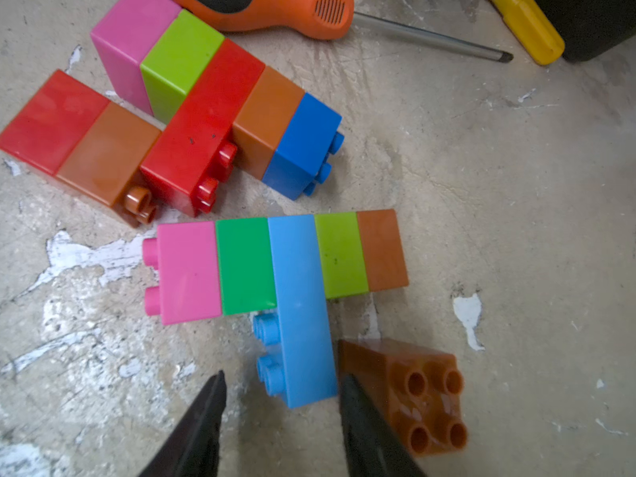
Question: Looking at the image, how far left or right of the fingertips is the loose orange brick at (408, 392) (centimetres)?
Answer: right by 4.4

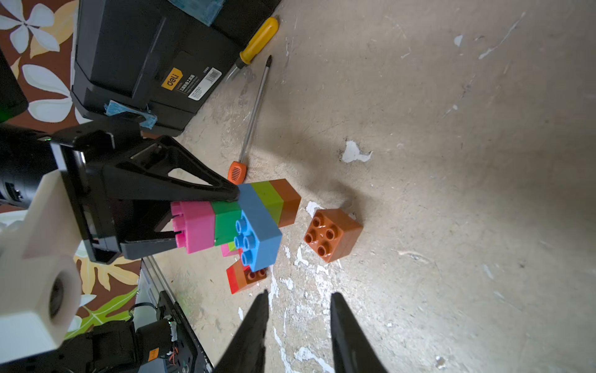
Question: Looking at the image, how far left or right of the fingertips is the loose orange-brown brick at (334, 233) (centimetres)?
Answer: right by 3.0

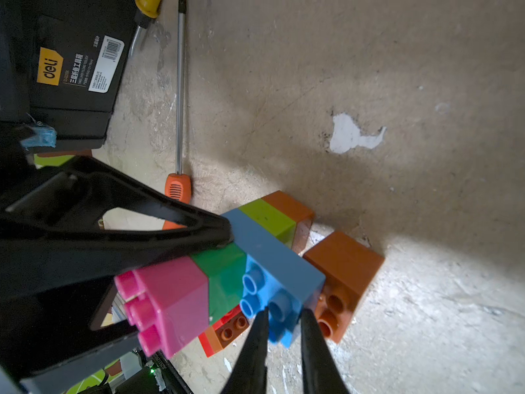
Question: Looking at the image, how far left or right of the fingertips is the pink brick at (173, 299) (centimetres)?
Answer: left by 4.0

